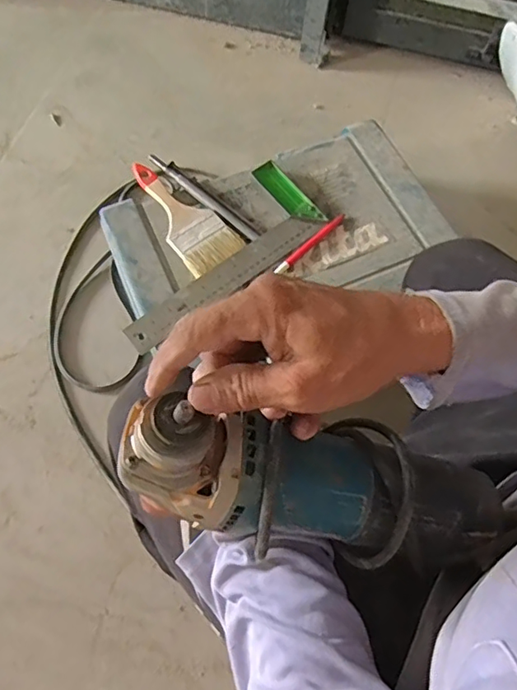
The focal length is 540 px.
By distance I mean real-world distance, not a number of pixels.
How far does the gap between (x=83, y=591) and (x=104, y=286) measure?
0.41 metres

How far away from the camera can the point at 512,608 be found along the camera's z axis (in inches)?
10.86

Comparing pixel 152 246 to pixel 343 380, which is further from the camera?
pixel 152 246

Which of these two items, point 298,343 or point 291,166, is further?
point 291,166

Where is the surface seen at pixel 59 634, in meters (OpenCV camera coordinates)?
(-0.228, 0.332, 0.614)

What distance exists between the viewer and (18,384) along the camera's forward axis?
734 millimetres

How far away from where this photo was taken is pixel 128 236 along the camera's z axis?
0.70 meters

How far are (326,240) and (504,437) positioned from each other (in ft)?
1.17

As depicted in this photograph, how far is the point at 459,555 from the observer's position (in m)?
0.34

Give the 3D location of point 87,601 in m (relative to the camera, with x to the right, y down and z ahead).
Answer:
(-0.202, 0.303, 0.632)

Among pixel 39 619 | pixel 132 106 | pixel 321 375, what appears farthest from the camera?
pixel 132 106

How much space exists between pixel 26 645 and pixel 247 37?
1021 millimetres

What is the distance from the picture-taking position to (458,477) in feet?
1.15

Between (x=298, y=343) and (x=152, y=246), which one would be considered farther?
(x=152, y=246)

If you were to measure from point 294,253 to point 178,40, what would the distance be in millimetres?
561

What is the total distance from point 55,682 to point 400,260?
0.64m

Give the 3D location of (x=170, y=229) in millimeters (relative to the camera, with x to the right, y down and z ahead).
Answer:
(-115, -151, 698)

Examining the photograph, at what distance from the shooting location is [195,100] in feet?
3.09

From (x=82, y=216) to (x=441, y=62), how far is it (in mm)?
702

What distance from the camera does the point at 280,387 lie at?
26.2 centimetres

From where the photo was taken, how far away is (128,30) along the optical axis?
1.00m

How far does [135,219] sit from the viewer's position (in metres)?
0.71

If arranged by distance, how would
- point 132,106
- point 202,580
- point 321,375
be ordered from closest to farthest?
point 321,375 → point 202,580 → point 132,106
